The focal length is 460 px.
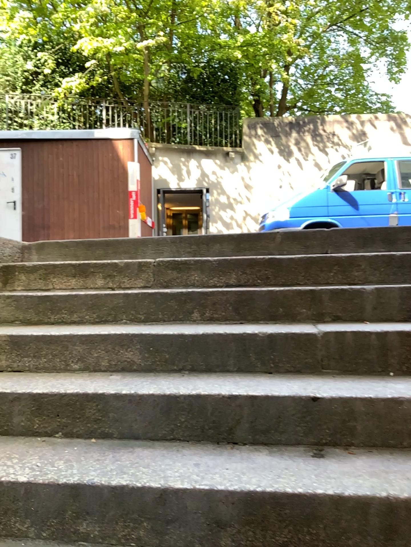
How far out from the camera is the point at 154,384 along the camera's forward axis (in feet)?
5.63

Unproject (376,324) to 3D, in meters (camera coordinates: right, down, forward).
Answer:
(0.69, 0.22, 1.87)

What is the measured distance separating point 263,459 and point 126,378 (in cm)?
65

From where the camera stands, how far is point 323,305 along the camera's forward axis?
6.98 feet

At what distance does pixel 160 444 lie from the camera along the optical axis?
152 cm

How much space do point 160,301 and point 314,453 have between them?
110 centimetres

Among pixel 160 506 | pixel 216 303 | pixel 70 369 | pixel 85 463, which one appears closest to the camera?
pixel 160 506

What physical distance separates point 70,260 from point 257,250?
1.10m

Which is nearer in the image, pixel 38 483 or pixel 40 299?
pixel 38 483

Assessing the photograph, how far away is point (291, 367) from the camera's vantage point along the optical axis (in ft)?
5.98

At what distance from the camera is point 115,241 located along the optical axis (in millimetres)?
2865

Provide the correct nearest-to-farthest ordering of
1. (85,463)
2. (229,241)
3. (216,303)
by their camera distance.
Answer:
(85,463) < (216,303) < (229,241)

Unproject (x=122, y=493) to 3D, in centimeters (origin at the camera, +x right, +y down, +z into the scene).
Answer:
(-23, 60, 125)

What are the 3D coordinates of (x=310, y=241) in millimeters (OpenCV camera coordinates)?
(610, -179, 2693)

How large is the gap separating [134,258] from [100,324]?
1.98 feet

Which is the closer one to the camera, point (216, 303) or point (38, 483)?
point (38, 483)

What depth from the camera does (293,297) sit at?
7.12ft

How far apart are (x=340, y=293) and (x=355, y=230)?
0.67m

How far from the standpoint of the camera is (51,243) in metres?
2.90

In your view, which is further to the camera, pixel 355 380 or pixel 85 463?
pixel 355 380

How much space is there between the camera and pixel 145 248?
2.80 m

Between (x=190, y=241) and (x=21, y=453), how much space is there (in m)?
1.65

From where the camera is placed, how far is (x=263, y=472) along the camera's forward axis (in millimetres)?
1278
